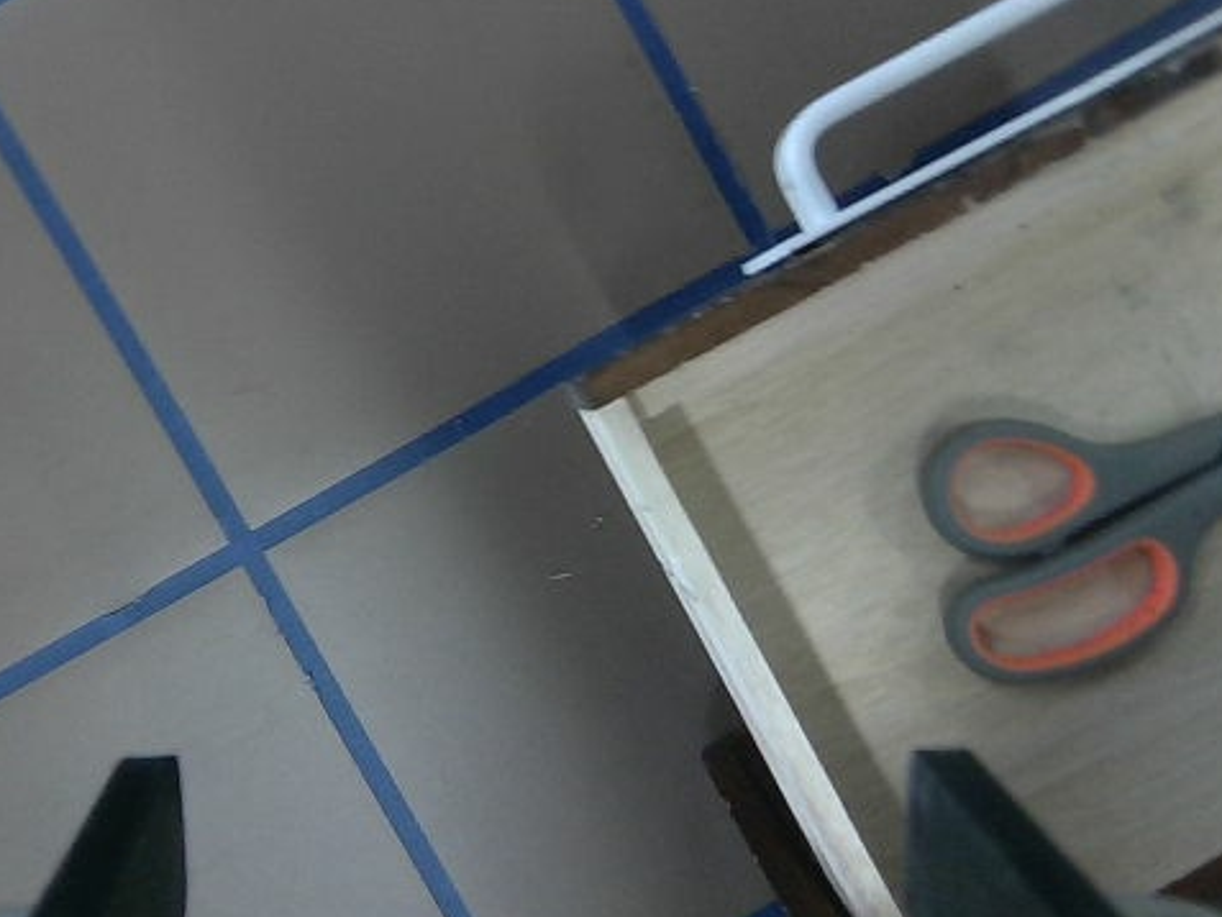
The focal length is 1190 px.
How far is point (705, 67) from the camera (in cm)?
47.1
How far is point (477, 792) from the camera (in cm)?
48.5
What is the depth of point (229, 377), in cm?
47.7
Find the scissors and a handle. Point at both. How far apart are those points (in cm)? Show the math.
Scissors: pixel (1095, 528), depth ≈ 35.1 cm
Handle: pixel (1010, 6), depth ≈ 32.5 cm
Offset in the image plane ≈ 15.2 cm
Depth offset = 35.1 - 32.5 = 2.6 cm
Distance = √(offset in the image plane² + depth offset²) = √(15.2² + 2.6²) = 15.4 cm
